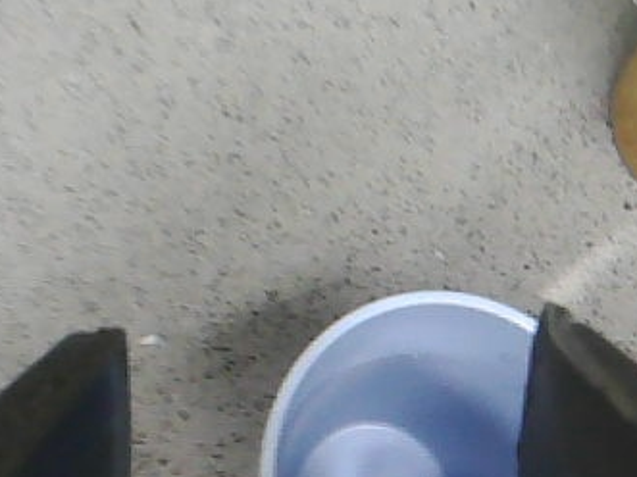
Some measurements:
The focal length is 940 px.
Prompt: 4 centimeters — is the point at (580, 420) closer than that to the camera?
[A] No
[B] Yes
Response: [A] No

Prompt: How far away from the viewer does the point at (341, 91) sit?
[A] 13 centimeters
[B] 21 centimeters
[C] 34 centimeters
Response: [C] 34 centimeters

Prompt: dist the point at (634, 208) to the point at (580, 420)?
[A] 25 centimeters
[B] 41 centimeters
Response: [A] 25 centimeters

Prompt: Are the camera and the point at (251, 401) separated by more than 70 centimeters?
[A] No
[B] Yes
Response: [A] No

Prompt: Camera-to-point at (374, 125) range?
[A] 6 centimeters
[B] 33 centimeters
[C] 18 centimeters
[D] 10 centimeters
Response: [B] 33 centimeters

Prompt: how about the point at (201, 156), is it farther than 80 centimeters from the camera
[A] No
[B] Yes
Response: [A] No

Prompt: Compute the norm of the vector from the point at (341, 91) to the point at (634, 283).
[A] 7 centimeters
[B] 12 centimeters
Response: [B] 12 centimeters

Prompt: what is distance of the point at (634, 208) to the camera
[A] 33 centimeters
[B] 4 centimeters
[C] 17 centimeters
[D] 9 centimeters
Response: [A] 33 centimeters

